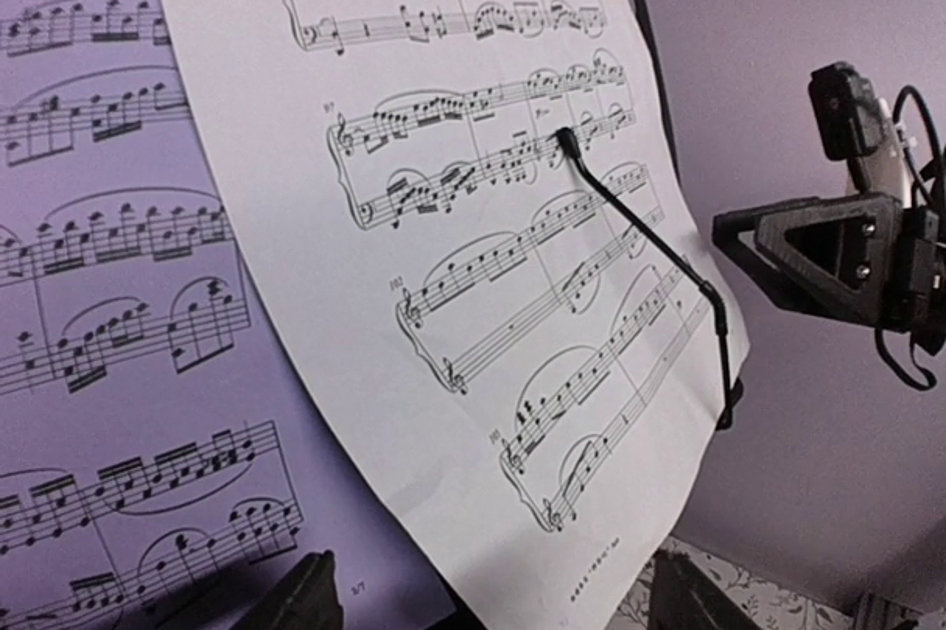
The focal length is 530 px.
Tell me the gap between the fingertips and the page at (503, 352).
Something like 6.8 centimetres.
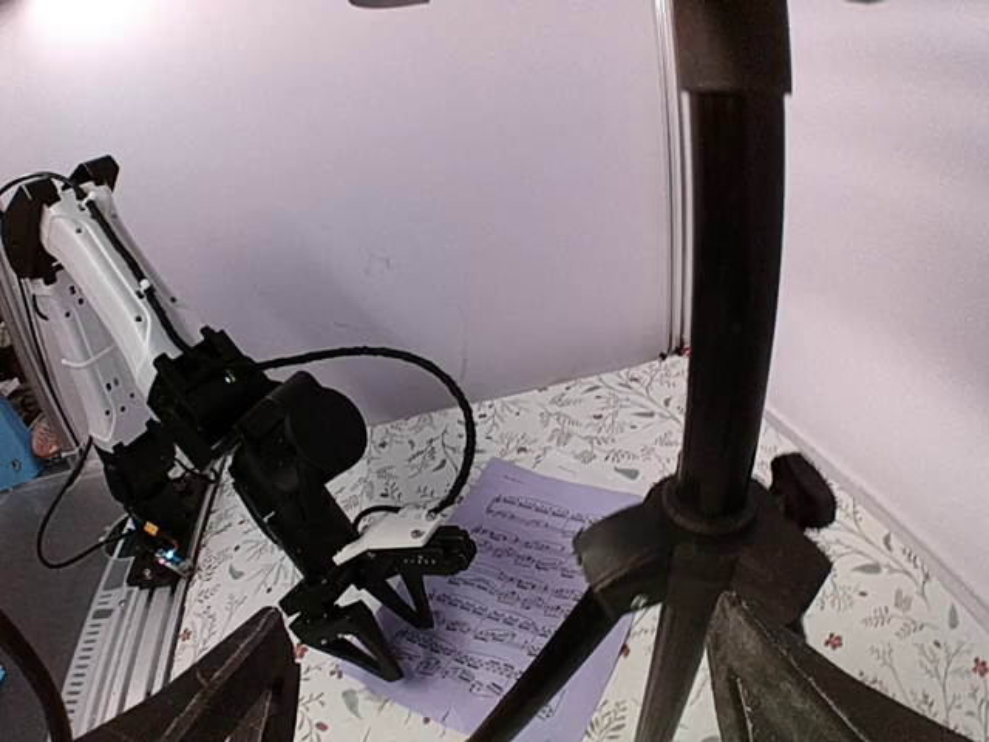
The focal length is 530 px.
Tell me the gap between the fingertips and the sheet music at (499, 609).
Something like 36.6 centimetres.
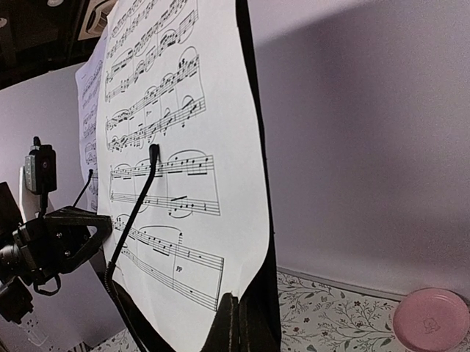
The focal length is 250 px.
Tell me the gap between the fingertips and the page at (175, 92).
Something like 10.4 centimetres.
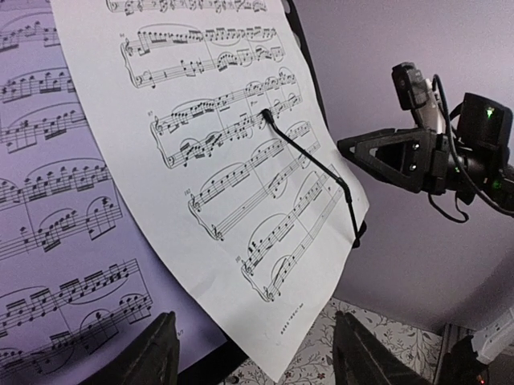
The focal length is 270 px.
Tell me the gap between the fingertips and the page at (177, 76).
Something like 13.4 centimetres.
